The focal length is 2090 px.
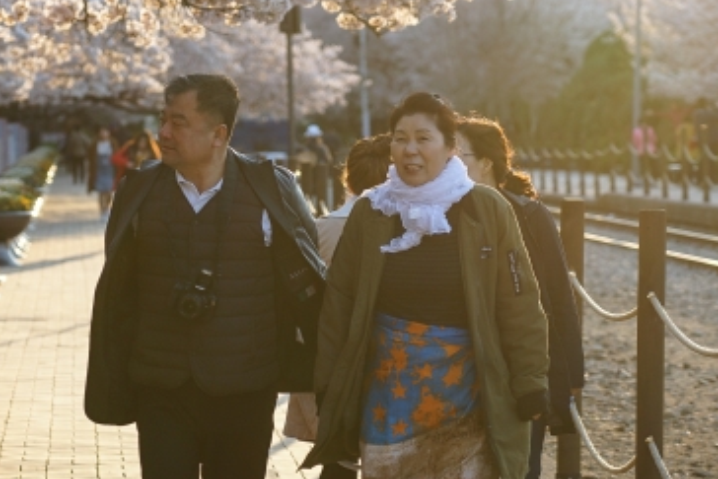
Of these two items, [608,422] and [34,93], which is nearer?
[608,422]

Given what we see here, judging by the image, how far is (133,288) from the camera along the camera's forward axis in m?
6.68

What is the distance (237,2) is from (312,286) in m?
6.17

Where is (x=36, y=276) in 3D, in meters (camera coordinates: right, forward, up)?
(-4.18, 26.95, -0.49)

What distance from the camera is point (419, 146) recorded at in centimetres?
646

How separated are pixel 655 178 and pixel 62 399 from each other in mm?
41303

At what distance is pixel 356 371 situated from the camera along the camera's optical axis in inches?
253

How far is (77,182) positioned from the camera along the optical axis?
75016 millimetres

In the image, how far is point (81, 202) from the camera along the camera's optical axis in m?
54.4

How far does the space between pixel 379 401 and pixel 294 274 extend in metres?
0.51

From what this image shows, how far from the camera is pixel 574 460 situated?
33.0 feet

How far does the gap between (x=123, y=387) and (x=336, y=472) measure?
1047 millimetres

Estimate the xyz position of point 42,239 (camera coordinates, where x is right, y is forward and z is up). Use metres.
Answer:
(-5.51, 36.21, 0.00)

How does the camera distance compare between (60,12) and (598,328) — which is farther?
(598,328)

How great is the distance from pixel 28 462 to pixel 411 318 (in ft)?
18.5

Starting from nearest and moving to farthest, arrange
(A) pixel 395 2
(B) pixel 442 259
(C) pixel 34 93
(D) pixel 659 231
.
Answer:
1. (B) pixel 442 259
2. (D) pixel 659 231
3. (A) pixel 395 2
4. (C) pixel 34 93

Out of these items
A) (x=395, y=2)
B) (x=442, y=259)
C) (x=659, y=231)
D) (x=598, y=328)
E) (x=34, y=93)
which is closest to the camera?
(x=442, y=259)

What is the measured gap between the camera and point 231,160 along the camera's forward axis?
676cm

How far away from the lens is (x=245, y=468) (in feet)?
21.9

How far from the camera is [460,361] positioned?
21.1 feet

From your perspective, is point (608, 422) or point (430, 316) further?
point (608, 422)

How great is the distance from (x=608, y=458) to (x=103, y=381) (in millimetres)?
6245

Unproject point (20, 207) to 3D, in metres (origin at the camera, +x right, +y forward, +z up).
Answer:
(-5.18, 31.79, 0.49)
